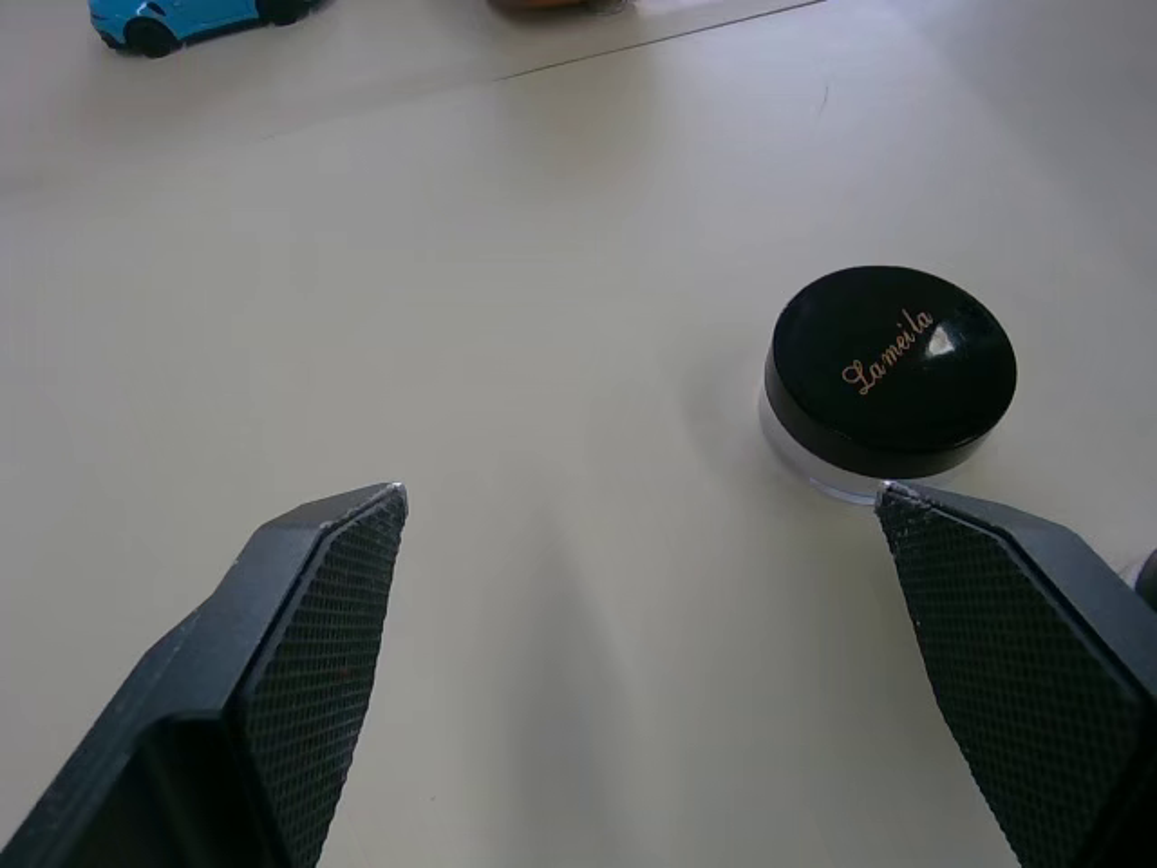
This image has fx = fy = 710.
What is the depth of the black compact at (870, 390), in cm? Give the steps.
Real size ~ 5.5 cm
Opposite edges: (805, 474), (953, 285)
Size in the image = sqrt((953 - 805)**2 + (474 - 285)**2) = 240 px
Depth = focal length * real size / size in the image = 710 * 5.5 / 240 = 16.3 cm
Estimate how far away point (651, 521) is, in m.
0.168
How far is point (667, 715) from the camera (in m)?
0.145
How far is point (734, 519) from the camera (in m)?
0.166
